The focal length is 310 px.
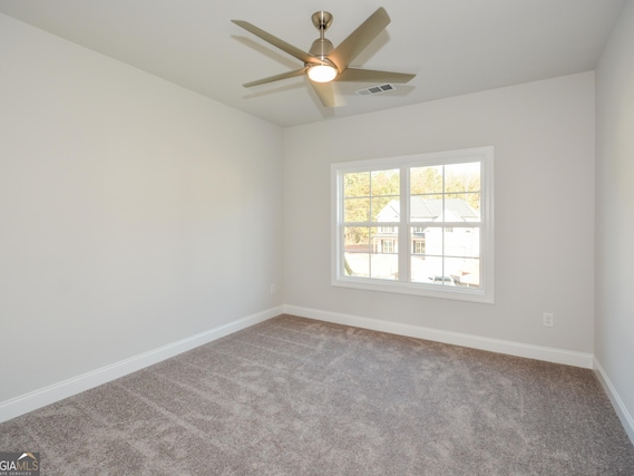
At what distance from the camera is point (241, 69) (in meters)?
2.89

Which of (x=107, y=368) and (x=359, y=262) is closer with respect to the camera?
(x=107, y=368)

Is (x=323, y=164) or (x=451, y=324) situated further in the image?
(x=323, y=164)

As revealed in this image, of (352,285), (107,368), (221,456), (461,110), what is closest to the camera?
(221,456)

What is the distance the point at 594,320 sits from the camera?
2.80 metres

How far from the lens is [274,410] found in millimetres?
2265

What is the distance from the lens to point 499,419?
211cm

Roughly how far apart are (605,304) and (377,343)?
81.3 inches

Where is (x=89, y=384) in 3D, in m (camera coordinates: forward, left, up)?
(2.61, 1.86, -1.20)

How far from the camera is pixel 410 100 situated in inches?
140

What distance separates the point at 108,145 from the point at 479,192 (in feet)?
11.9

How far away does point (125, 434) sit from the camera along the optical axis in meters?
2.04

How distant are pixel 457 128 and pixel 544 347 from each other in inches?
95.2

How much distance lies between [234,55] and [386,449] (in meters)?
3.12

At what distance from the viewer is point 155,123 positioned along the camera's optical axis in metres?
3.08

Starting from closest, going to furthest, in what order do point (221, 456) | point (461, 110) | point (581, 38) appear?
point (221, 456) → point (581, 38) → point (461, 110)

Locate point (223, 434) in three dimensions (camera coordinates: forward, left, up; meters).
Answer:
(2.02, 0.60, -1.26)

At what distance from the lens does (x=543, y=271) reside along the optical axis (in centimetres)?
301

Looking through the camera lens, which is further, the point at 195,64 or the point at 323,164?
the point at 323,164

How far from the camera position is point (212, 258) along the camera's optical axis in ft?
12.1

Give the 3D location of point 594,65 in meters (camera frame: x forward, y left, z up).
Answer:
(2.67, -2.44, 1.52)

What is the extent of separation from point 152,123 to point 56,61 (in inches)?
30.5

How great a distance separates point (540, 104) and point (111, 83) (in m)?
3.97
